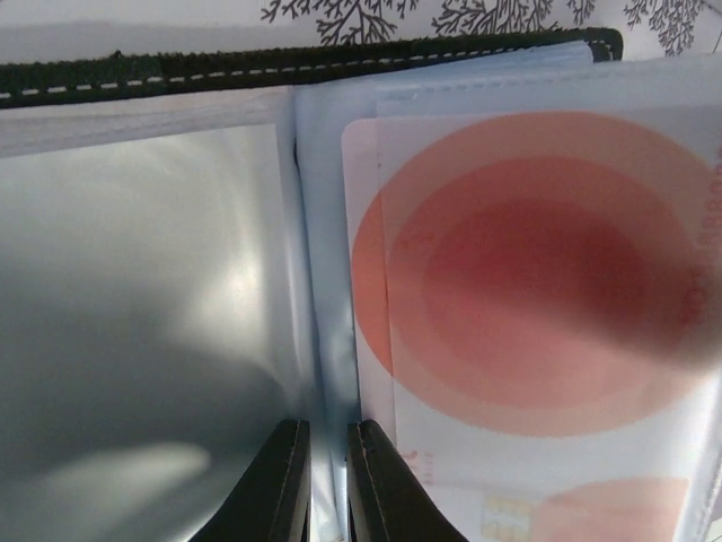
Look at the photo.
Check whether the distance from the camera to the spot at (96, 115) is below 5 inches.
Yep

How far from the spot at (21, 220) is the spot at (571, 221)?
~3.1 inches

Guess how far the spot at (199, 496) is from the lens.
~3.5 inches

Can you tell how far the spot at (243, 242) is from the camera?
~3.1 inches

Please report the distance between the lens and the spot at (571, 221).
~3.1 inches

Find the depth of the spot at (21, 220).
~2.4 inches

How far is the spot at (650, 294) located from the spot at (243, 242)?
~2.6 inches

